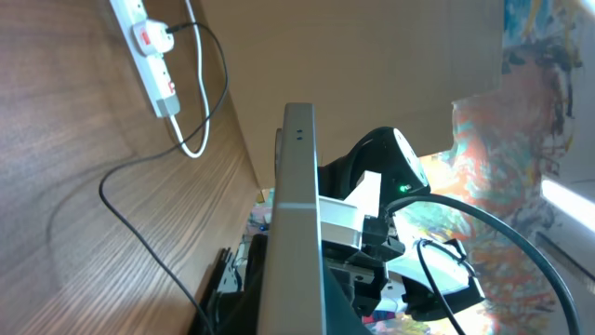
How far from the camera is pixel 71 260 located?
1.033 ft

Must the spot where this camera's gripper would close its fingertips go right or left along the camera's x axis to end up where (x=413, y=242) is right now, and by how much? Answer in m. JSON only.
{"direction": "right", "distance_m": 0.139}

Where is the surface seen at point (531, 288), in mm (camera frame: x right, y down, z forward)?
(2478, 1271, 3165)

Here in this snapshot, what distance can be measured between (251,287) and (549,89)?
3.08 m

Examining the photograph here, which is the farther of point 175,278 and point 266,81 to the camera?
point 266,81

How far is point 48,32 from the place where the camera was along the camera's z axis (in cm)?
33.8

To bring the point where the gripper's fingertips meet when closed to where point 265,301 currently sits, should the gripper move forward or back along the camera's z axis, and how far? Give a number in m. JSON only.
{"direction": "back", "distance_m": 0.034}

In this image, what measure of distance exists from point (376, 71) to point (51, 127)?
0.76 metres

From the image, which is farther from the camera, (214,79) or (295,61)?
(295,61)

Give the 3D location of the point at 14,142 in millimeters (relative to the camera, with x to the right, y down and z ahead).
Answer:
(-267, -24, 281)

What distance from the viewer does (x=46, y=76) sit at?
32.6 centimetres

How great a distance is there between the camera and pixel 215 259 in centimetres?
63.2

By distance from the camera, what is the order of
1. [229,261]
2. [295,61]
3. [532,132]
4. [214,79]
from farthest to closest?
[532,132]
[295,61]
[214,79]
[229,261]

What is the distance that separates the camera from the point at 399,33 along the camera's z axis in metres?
0.81

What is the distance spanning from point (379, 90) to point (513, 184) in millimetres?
2547

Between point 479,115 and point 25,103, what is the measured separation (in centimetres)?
286.0

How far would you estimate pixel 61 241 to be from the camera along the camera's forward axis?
12.14 inches

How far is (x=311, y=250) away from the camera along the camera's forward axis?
0.231ft

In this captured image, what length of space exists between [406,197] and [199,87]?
596mm

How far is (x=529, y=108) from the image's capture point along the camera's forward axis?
2.42 m

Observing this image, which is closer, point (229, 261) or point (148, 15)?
point (148, 15)

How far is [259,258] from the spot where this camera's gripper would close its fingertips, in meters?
0.12

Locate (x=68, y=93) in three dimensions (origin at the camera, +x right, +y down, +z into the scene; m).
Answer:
(-0.268, -0.087, 0.348)

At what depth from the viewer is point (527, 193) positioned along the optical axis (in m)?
2.73

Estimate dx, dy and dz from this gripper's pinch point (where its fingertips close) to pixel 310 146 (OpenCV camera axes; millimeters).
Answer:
(5, -41, 8)

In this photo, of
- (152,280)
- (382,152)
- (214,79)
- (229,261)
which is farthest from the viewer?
(214,79)

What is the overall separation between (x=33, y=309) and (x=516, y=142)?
10.257 ft
